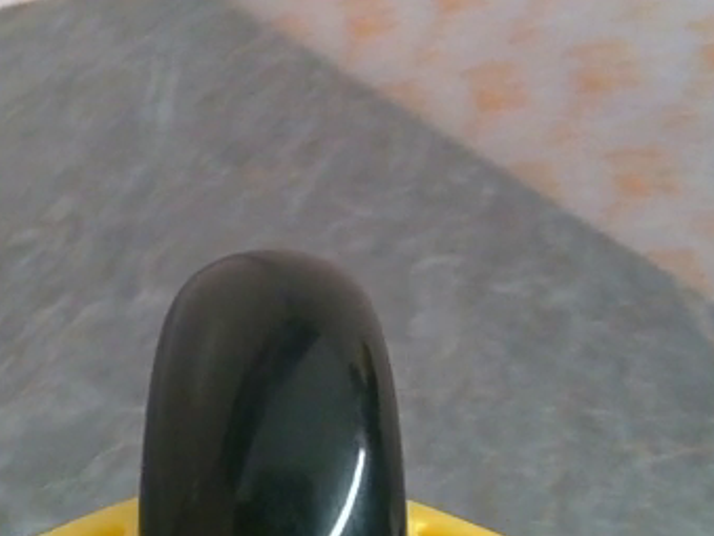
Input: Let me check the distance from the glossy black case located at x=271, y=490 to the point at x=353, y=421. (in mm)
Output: around 8 millimeters
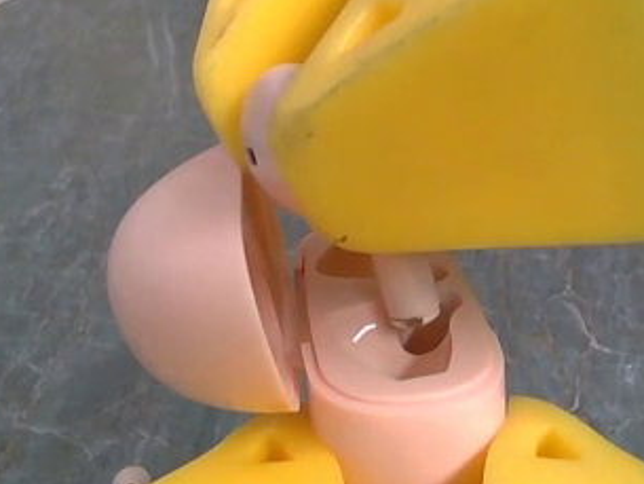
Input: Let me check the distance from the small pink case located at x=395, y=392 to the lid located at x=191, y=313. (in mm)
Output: around 20 millimeters
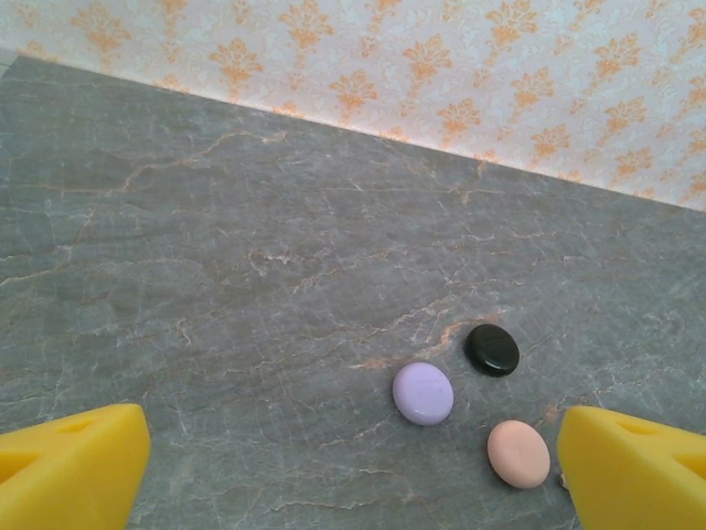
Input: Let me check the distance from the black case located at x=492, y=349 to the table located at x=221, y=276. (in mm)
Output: around 244 millimeters
